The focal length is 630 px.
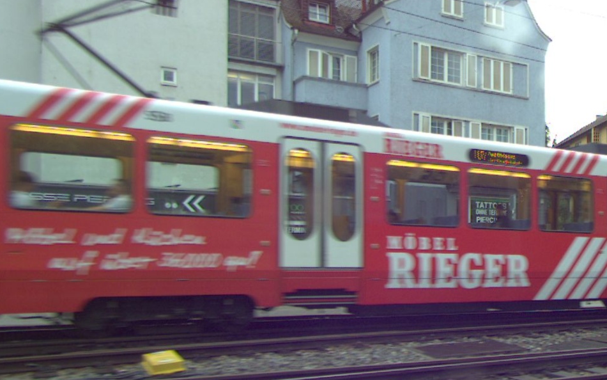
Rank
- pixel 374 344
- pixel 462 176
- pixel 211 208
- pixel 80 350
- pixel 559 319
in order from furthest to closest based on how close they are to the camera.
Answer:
1. pixel 462 176
2. pixel 559 319
3. pixel 211 208
4. pixel 374 344
5. pixel 80 350

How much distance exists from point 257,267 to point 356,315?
3442mm

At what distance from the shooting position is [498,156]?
1185cm

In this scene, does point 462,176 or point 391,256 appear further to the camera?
point 462,176

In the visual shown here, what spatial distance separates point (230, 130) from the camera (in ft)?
33.3

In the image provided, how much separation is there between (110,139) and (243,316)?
384 centimetres

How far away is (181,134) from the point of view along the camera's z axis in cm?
988

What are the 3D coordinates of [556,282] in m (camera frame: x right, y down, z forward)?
(5.12, 1.77, 12.04)

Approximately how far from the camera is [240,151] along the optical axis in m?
12.7

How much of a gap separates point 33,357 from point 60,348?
290mm

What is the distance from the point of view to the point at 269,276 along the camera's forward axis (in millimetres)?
10126

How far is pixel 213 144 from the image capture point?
12270 mm

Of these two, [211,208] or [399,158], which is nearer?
[211,208]

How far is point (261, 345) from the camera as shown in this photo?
908cm

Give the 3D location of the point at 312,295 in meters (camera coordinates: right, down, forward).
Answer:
(0.15, 1.65, 10.35)

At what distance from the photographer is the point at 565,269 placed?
39.7 ft

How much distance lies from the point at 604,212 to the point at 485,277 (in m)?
6.26

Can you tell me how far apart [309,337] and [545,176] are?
841 centimetres

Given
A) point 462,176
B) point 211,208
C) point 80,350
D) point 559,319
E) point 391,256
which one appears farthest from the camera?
point 462,176

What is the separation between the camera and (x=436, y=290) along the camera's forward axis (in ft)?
36.5

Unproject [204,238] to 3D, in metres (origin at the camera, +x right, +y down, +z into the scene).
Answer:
(-1.44, 0.71, 9.82)

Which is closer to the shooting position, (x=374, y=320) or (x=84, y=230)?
(x=84, y=230)

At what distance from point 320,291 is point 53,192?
13.3ft
